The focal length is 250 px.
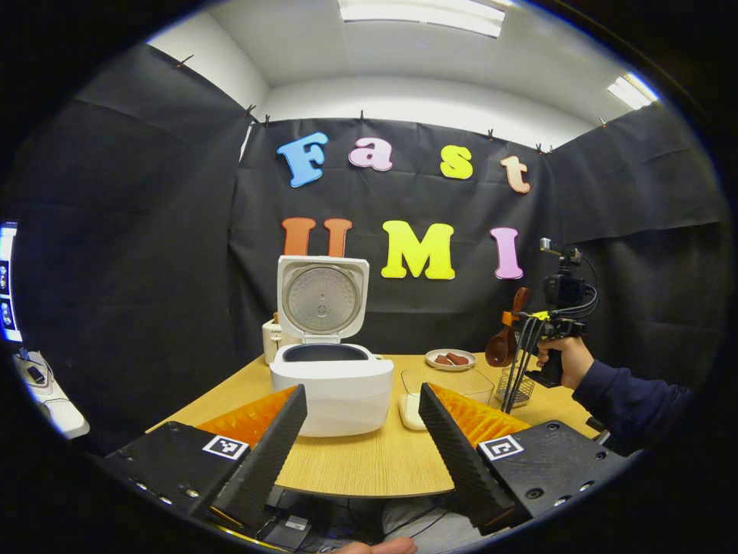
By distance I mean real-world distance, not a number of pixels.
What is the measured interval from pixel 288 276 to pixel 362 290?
0.616 feet

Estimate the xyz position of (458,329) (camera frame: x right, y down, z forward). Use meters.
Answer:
(0.421, 0.281, 1.072)

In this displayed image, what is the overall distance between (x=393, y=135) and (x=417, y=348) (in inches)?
48.62

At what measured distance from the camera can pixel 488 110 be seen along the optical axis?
3.711 feet

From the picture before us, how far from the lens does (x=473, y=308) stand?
107.7 cm

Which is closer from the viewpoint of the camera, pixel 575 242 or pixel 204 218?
pixel 204 218

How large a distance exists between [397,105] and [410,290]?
4.047 feet

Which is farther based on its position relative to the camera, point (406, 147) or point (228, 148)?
point (406, 147)

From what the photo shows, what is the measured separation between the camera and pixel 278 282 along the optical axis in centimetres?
55.3

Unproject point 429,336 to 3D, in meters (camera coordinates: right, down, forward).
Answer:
(0.276, 0.310, 1.068)

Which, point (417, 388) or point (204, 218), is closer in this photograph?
point (417, 388)

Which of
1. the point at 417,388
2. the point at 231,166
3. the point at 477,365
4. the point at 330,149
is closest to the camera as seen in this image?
the point at 417,388

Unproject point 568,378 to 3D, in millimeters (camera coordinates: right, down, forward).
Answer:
(300, 172, 244)

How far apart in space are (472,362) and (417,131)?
4.270 ft

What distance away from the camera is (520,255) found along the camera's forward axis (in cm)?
109.0

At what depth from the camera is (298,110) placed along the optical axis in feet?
3.480

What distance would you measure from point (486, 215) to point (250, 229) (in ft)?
3.745

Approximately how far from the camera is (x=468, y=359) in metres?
0.839

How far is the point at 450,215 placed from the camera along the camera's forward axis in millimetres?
1113

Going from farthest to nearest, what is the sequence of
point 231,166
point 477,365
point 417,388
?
point 231,166 → point 477,365 → point 417,388

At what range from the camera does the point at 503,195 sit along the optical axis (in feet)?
3.619

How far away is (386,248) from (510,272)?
634mm

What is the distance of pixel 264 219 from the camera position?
102.9cm
